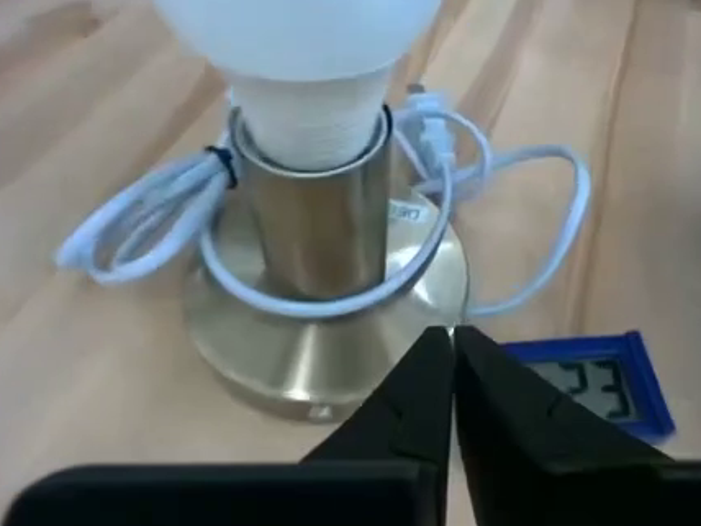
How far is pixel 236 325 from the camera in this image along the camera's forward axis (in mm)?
171

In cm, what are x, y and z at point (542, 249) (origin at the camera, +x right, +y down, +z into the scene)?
(7.7, -0.5, 20.5)

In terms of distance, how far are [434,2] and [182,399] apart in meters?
0.14

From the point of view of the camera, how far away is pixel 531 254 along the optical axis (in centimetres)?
20.4

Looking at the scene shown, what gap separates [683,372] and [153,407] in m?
0.18

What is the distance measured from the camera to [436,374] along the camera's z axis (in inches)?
3.16

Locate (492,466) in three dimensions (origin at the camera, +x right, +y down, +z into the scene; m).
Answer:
(0.020, 0.029, 0.075)

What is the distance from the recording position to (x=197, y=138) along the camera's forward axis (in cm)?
25.0

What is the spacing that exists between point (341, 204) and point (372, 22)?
0.05m

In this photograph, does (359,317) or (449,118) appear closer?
(359,317)

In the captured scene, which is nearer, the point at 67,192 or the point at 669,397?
the point at 669,397

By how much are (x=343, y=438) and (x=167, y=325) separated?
143 millimetres

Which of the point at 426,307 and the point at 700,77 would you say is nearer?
the point at 426,307

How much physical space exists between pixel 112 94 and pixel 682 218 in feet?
0.88

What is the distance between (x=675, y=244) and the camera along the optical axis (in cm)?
20.4

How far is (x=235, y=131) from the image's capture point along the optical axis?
13.2 centimetres

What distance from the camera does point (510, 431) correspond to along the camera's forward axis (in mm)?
65

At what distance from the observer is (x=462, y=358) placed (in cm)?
8.9

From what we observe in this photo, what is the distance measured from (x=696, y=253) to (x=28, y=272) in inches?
10.13

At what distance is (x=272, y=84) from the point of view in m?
0.10

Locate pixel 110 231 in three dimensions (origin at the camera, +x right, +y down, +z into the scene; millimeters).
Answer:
(-87, -11, 206)

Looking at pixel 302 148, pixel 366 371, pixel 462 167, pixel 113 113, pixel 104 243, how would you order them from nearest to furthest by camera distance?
pixel 302 148, pixel 366 371, pixel 104 243, pixel 462 167, pixel 113 113

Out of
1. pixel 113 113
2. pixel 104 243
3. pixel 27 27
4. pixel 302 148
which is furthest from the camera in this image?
pixel 27 27
